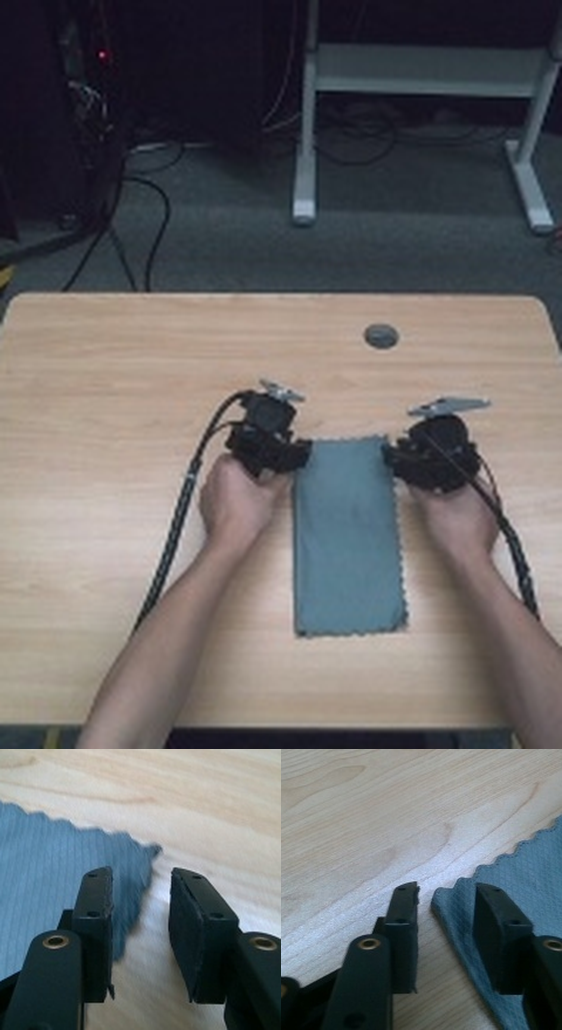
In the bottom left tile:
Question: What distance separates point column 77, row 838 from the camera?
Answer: Approx. 0.13 m.

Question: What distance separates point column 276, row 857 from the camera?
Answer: Approx. 0.12 m.

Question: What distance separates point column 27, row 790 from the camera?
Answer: Approx. 0.14 m.

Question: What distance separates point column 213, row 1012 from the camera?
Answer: Approx. 0.10 m.

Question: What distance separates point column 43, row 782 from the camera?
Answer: Approx. 0.14 m.

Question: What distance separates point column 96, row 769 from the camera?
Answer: Approx. 0.15 m.

